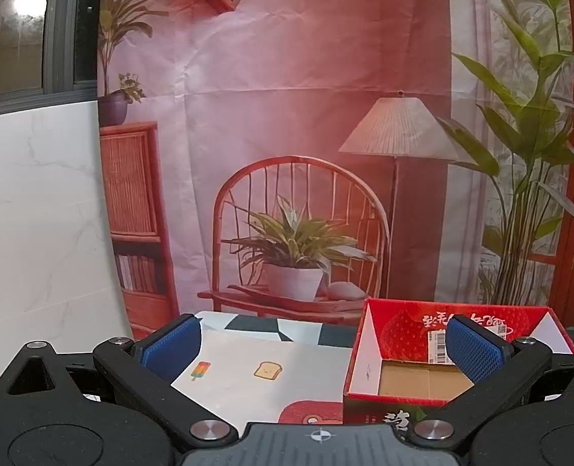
As seen in the photo, which lies farther from the camera: the surface at (403,355) or the surface at (28,189)?
the surface at (28,189)
As seen in the photo, which lies farther from the camera: the surface at (299,4) or the surface at (508,307)?
the surface at (299,4)
As seen in the photo, which lies farther from the camera: the surface at (217,193) or the surface at (455,392)?
the surface at (217,193)
distance the surface at (28,189) and the surface at (508,307)
131.6 cm
Is the surface at (223,175) out past 200 cm from the camera?
no
Length of the straight line joining the surface at (299,4) and the surface at (223,175)?
43.8 cm
